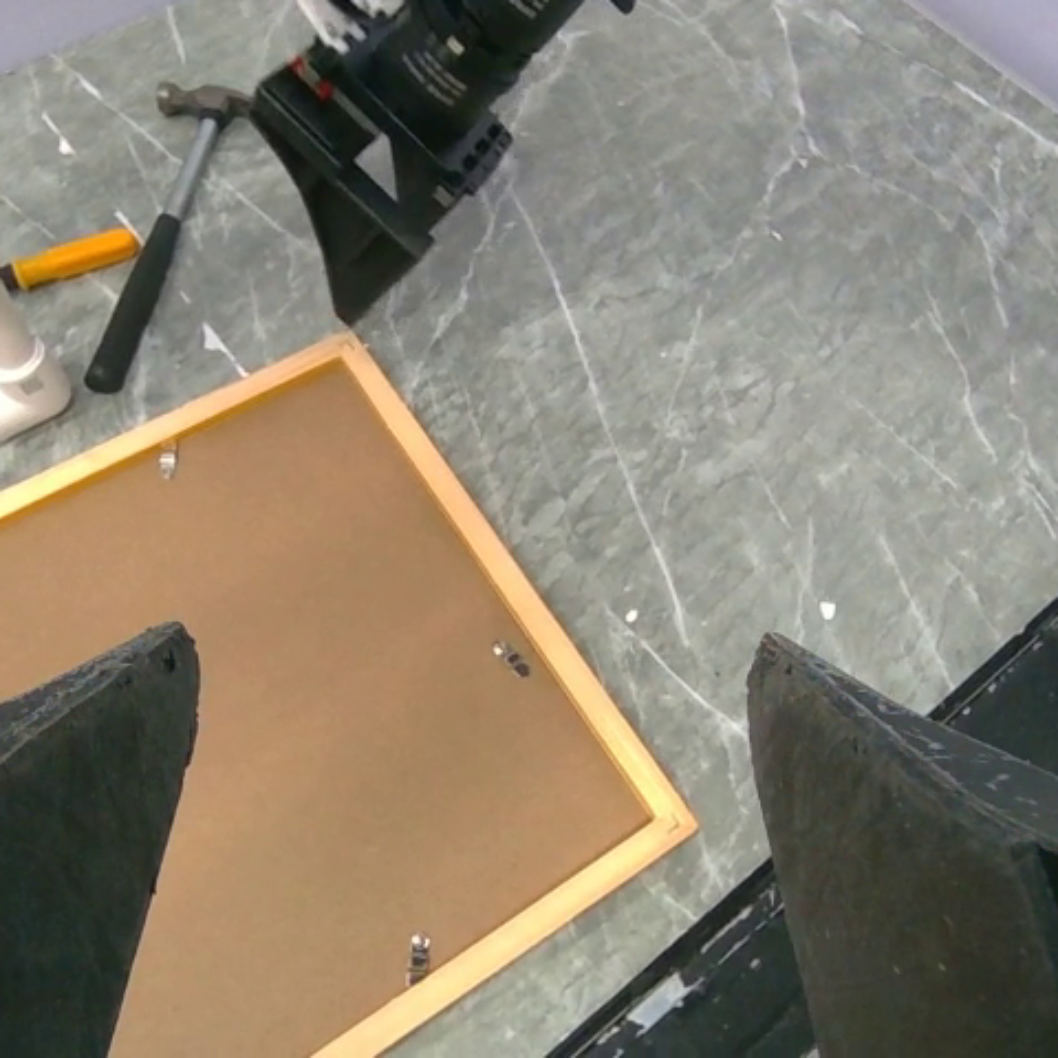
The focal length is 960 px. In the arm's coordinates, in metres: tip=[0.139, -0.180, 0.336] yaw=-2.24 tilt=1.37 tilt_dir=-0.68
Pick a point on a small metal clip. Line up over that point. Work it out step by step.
Small metal clip: at (419, 942)
Spot straight below the gripper: (441, 895)
Error right in the picture ≈ -0.009 m
Error up in the picture ≈ -0.020 m
Picture right, in the arm's axes = (cos(yaw), sin(yaw)) = (cos(-2.24), sin(-2.24)) = (-0.620, -0.784)
Picture up, in the arm's axes = (-sin(yaw), cos(yaw)) = (0.784, -0.620)
Move = error right × picture right + error up × picture up = -0.009 × (-0.620, -0.784) + (-0.020) × (0.784, -0.620) = (-0.010, 0.019) m
Target = tip + move = (0.139, -0.180) + (-0.010, 0.019) = (0.129, -0.161) m
Distance to move = √((-0.010)² + 0.019²) = 0.021 m
Already lined up (within 0.02 m)? 0.021 ≥ 0.02, so no
